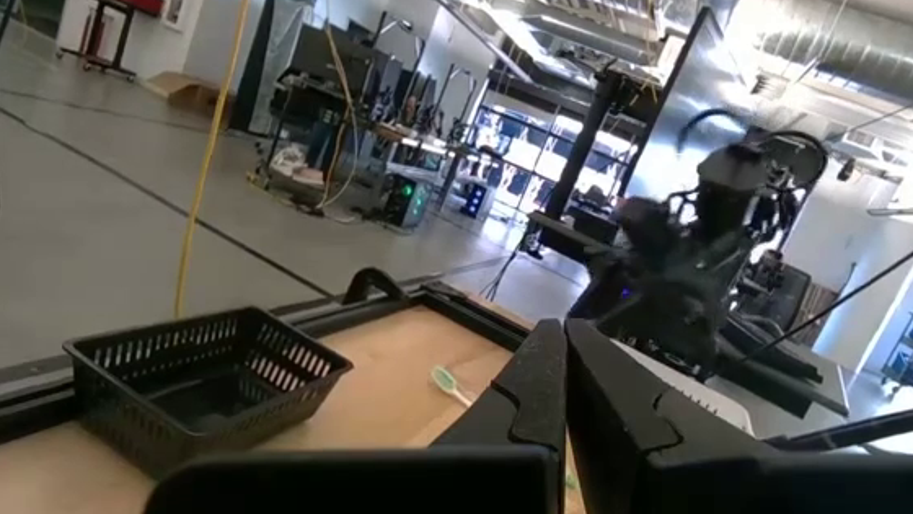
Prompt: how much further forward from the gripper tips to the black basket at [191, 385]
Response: 9.4 in.

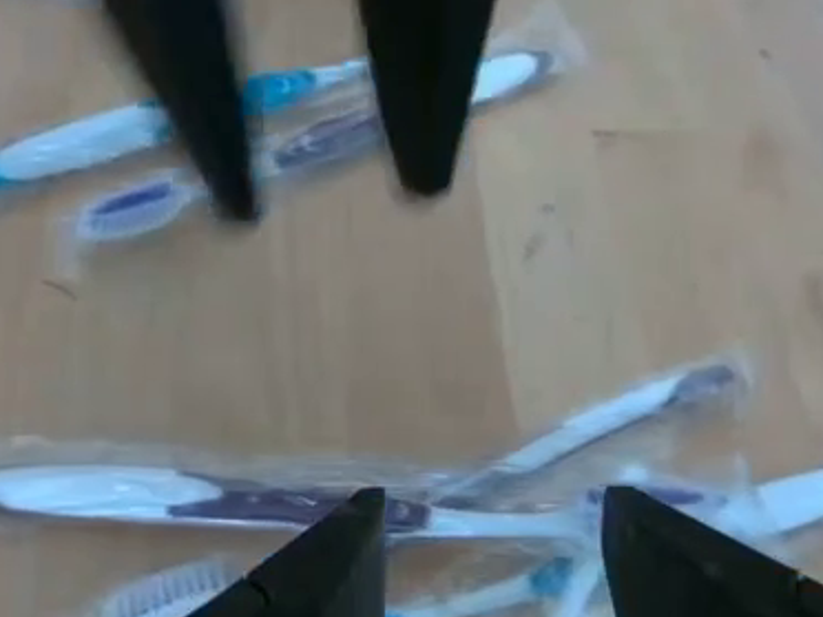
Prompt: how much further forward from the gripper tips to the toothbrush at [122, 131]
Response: 6.0 in.

